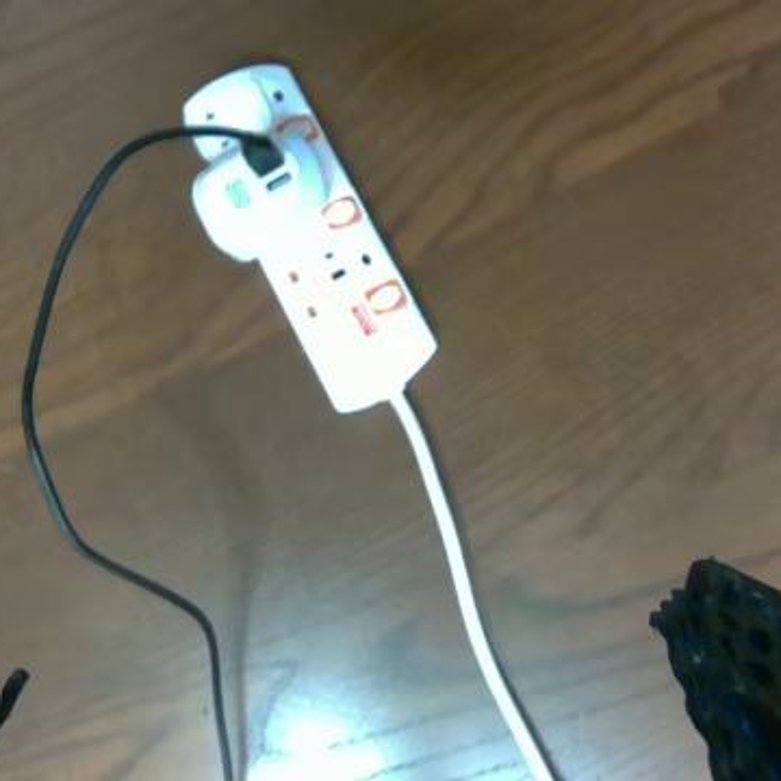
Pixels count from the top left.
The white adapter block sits 31.6 cm from the gripper's fingertips.
